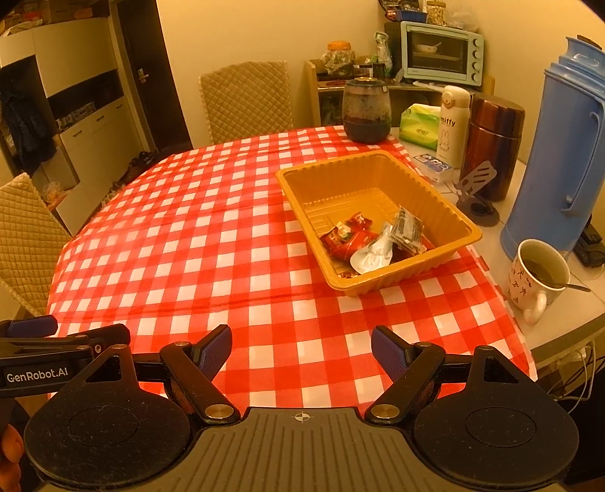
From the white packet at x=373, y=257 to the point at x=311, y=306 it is 0.097 meters.
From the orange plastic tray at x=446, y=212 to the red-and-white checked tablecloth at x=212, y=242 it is 0.364 meters.
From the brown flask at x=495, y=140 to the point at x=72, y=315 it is 0.803 meters.
